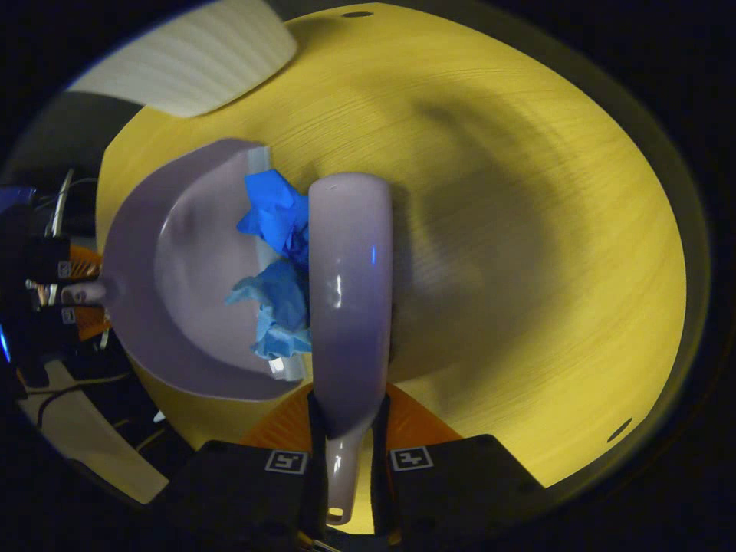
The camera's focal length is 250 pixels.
Is the gap between the camera and the spot at pixel (325, 411) smaller than 7 cm? True or false?
=> false
Is the gap between the camera and the counter at (536, 229) smaller than 8 cm? True or false?
=> false
Is the gap between the camera and the broom at (348, 291) smaller than 24 cm? True or false?
=> true
